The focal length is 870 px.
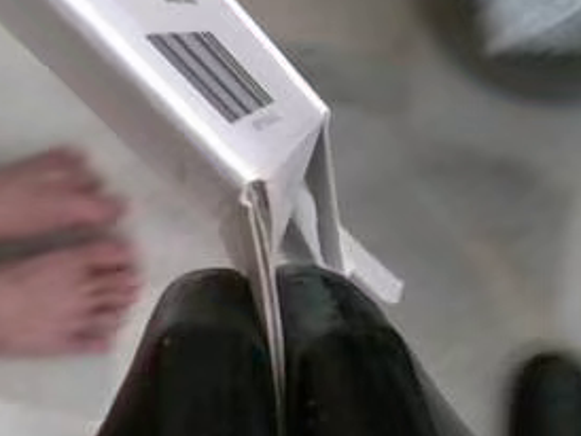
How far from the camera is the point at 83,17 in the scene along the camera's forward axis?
8.7 cm

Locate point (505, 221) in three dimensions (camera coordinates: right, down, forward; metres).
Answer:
(0.158, 0.002, 0.672)

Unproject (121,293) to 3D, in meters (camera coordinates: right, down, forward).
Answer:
(-0.139, 0.061, 0.700)

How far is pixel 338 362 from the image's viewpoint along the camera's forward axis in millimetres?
71

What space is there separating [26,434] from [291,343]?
0.70 metres

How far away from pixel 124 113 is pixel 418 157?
0.60 meters

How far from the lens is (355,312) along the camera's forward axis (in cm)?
7.9

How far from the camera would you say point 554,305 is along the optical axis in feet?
2.18

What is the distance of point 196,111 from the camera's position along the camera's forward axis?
0.09 meters

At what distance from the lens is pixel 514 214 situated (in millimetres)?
672

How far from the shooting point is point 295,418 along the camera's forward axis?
2.86 inches

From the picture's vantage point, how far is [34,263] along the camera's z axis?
2.231 feet

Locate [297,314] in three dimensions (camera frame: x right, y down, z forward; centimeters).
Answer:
(0.0, 0.9, 8.0)

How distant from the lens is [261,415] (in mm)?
67
